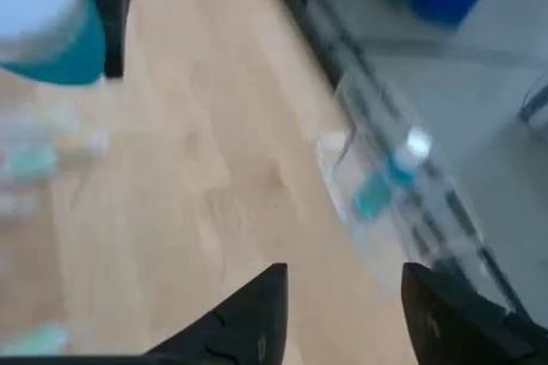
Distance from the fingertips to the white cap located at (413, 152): twenty-two centimetres.
